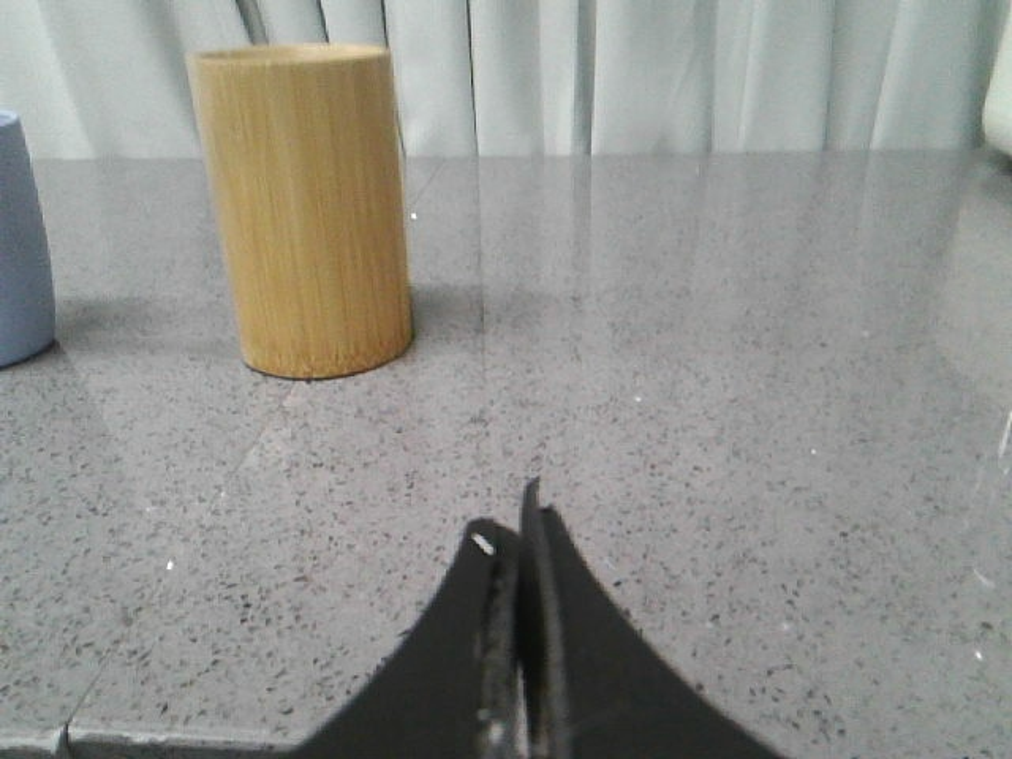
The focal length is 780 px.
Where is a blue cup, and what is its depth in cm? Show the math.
Pixel: (26, 275)
Opposite edges: (27, 151), (27, 356)
Size in the image = 356 − 151 = 205 px
True size ≈ 9.4 cm
Distance = focal length × true size / size in the image = 780 × 9.4 / 205 = 35.8 cm
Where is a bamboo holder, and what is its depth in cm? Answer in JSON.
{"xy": [296, 119], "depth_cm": 29.5}
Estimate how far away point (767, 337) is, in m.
0.37
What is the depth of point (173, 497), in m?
0.27
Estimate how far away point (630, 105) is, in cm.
70.9
